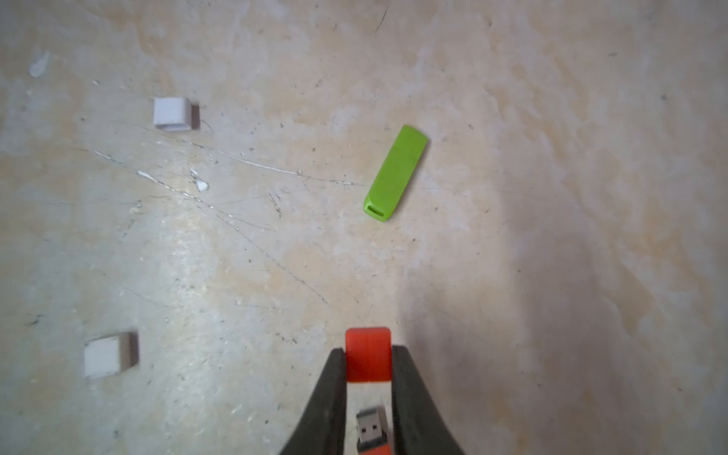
Operator: Depth of the orange cap at <368, 360> from the viewer, in inches?
Robot: Looking through the camera, the orange cap at <368, 360> is about 3.7 inches away.
Operator: Estimate how far from the lens the usb drive at <370, 429> is. [inches]
Robot: From the lens, the usb drive at <370, 429> is about 5.5 inches away.
Operator: What's the camera depth reading for the spot at pixel <291, 400>, in inches?
Robot: Along the camera's viewing axis, the spot at pixel <291, 400> is 5.6 inches out.
Operator: If I drew a straight line from the usb drive at <370, 429> to the orange cap at <368, 360>, how long would it be, in inches?
Robot: The real-world distance between the usb drive at <370, 429> and the orange cap at <368, 360> is approximately 3.0 inches.
Operator: What distance separates the spot at pixel <245, 186> from the camera, in inches?
Robot: In camera coordinates, the spot at pixel <245, 186> has a depth of 6.1 inches.
Operator: How far is the spot at pixel <575, 173> away from the spot at pixel <200, 42>, in inches?
Robot: The distance from the spot at pixel <575, 173> to the spot at pixel <200, 42> is 10.3 inches.
Operator: How far does the spot at pixel <383, 81> lie from the point of view of this shot, in inches?
Robot: Measured from the camera, the spot at pixel <383, 81> is 6.7 inches away.
